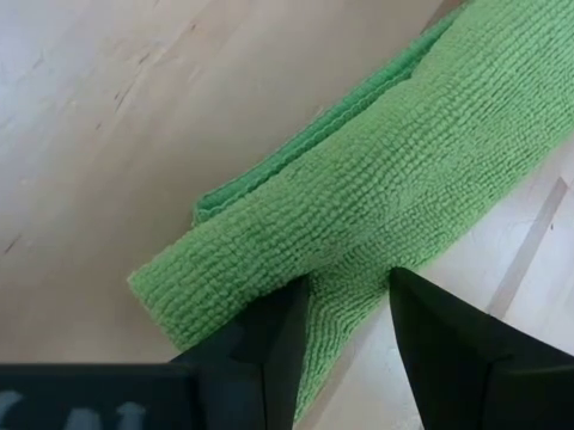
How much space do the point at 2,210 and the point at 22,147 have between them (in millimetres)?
14

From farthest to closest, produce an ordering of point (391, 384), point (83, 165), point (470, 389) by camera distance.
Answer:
1. point (391, 384)
2. point (83, 165)
3. point (470, 389)

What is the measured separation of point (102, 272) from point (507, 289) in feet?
0.44

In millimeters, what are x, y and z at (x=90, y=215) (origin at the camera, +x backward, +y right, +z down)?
(-90, -45, 0)

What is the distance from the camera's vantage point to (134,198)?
0.09m

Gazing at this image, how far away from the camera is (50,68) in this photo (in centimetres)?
8.3

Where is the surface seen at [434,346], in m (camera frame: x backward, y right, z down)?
(-0.074, 0.029, 0.026)

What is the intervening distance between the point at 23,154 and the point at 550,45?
13.5 centimetres

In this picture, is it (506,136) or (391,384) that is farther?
(391,384)

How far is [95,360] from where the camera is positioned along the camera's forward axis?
3.71 inches

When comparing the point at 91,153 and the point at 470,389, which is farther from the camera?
the point at 91,153

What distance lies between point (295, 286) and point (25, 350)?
0.206 ft

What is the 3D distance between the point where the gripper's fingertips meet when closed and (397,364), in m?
0.04

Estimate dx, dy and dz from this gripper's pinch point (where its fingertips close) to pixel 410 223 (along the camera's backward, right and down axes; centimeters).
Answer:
(0.8, 1.6, -1.8)

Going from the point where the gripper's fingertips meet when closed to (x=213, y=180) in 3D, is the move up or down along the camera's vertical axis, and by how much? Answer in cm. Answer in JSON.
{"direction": "up", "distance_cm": 2.9}

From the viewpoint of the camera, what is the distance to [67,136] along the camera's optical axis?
86 millimetres

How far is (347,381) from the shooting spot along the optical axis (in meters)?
0.12

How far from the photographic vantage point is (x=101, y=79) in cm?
8.6

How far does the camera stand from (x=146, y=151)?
9.1cm

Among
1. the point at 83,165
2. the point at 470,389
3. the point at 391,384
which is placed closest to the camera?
the point at 470,389

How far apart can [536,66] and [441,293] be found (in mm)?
70

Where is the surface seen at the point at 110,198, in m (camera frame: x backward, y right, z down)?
(-0.091, -0.040, -0.004)

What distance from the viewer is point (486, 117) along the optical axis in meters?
0.10

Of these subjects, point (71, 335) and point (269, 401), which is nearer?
point (269, 401)

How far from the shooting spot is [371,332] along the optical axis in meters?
0.12

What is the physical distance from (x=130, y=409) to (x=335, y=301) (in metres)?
0.07

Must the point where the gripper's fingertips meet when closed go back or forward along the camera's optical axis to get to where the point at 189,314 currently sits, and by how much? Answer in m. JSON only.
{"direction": "back", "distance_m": 0.024}
